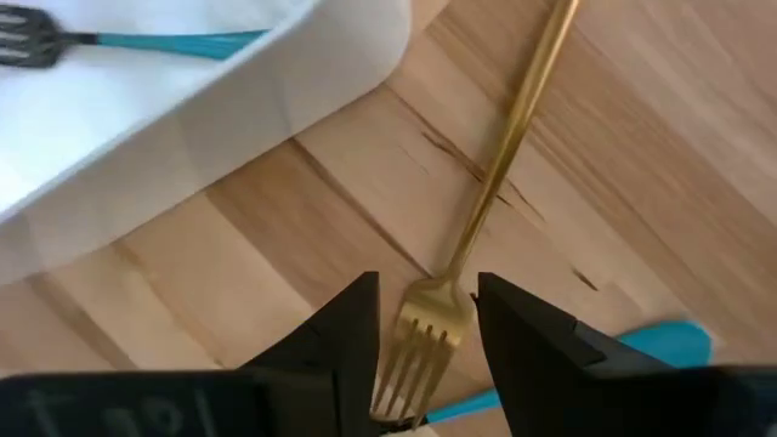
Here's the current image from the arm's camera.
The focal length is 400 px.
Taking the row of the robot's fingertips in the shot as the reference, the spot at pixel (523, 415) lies below it.
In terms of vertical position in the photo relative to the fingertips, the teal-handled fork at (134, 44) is further up.
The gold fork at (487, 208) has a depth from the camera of 13.1 centimeters.
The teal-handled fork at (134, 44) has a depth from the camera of 14.7 centimeters.
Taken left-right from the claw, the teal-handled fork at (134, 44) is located 10.9 centimeters left.
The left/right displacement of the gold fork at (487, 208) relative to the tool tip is 2.0 centimeters right.
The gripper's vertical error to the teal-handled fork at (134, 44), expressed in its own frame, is 6.5 centimeters up.
